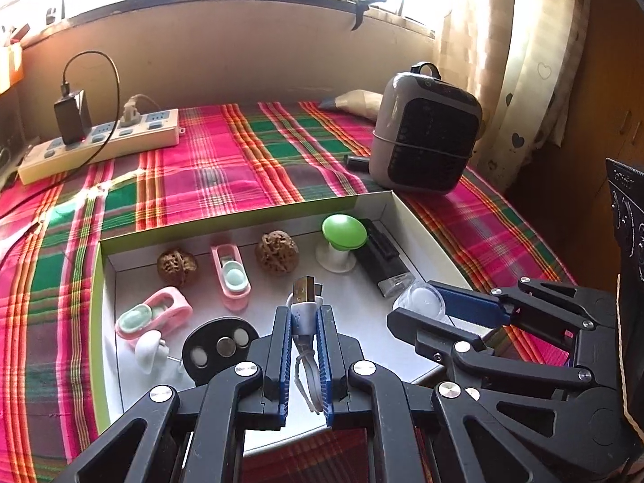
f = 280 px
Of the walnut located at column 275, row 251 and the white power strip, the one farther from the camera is the white power strip.
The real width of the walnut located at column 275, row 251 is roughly 28mm.
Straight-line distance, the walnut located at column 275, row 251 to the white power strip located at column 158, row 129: 240mm.
